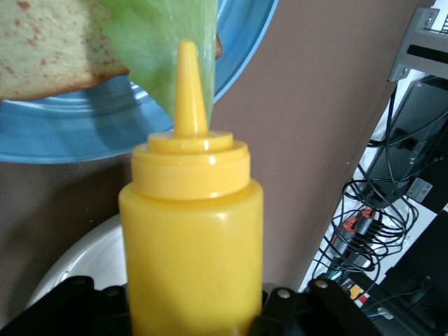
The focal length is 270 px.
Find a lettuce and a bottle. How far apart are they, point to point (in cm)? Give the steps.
Lettuce: pixel (161, 42), depth ~ 10.0 cm
Bottle: pixel (192, 231), depth ~ 7.7 cm
Difference in the image plane ~ 6.6 cm
Depth difference = 10.0 - 7.7 = 2.3 cm
Straight-line distance = sqrt(difference in the image plane**2 + depth difference**2) = sqrt(6.6**2 + 2.3**2) = 7.0 cm
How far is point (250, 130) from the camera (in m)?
0.243
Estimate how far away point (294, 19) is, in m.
0.206
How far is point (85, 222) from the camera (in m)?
0.183
